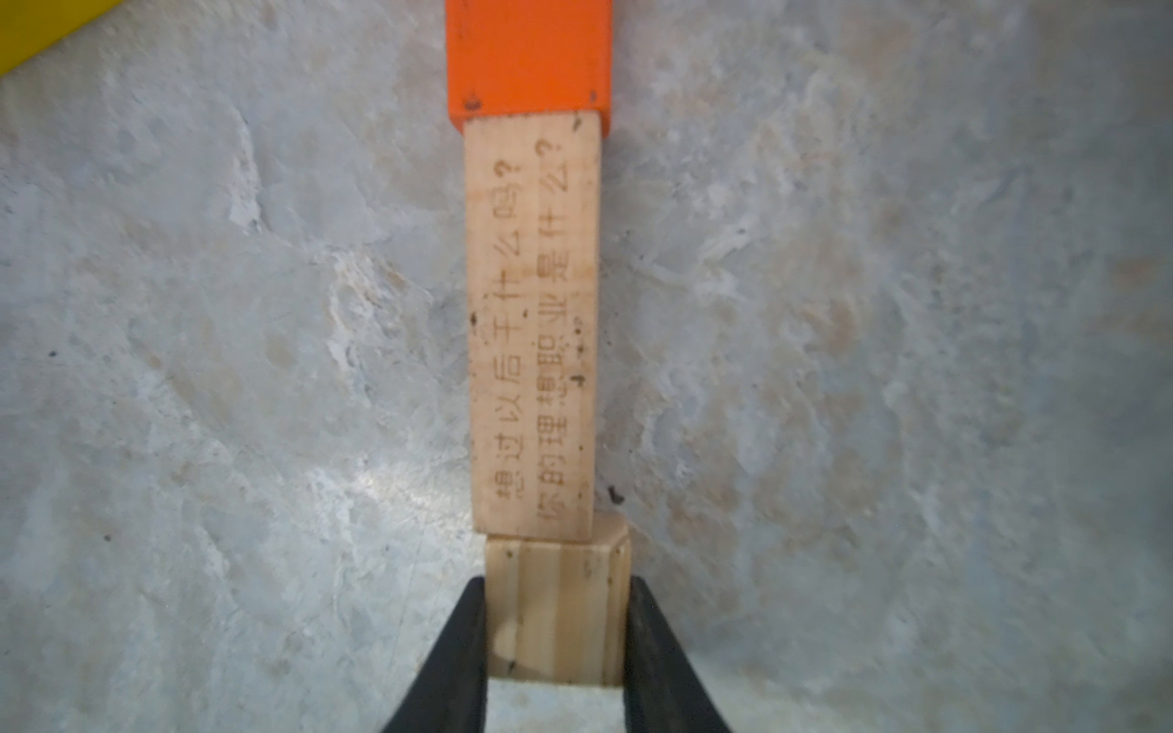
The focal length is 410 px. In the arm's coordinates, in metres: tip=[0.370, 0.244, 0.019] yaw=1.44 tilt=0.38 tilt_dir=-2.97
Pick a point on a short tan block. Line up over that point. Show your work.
Short tan block: at (558, 610)
Spot straight below the gripper: (562, 600)
Offset right in the picture ≈ 0.000 m
Offset up in the picture ≈ 0.005 m, after correcting for the viewing angle (in raw pixels, the point is below the landing spot)
Picture right, in the arm's axes = (cos(yaw), sin(yaw)) = (cos(1.44), sin(1.44)) = (0.130, 0.991)
Picture up, in the arm's axes = (-sin(yaw), cos(yaw)) = (-0.991, 0.130)
Move = offset right × picture right + offset up × picture up = 0.000 × (0.130, 0.991) + 0.005 × (-0.991, 0.130) = (-0.005, 0.001) m
Target = tip + move = (0.370, 0.244) + (-0.005, 0.001) = (0.365, 0.245) m
Length of the move = √((-0.005)² + 0.001²) = 0.005 m
Already lined up (within 0.02 m)? 0.005 < 0.02, so yes
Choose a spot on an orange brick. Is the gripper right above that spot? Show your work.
Orange brick: at (526, 57)
Spot straight below the gripper: (562, 600)
Offset right in the picture ≈ -0.006 m
Offset up in the picture ≈ 0.103 m
Picture right, in the arm's axes = (cos(yaw), sin(yaw)) = (cos(1.44), sin(1.44)) = (0.130, 0.991)
Picture up, in the arm's axes = (-sin(yaw), cos(yaw)) = (-0.991, 0.130)
Move = offset right × picture right + offset up × picture up = -0.006 × (0.130, 0.991) + 0.103 × (-0.991, 0.130) = (-0.103, 0.007) m
Target = tip + move = (0.370, 0.244) + (-0.103, 0.007) = (0.267, 0.251) m
Length of the move = √((-0.103)² + 0.007²) = 0.103 m
Lined up (within 0.02 m)? 0.103 ≥ 0.02, so no
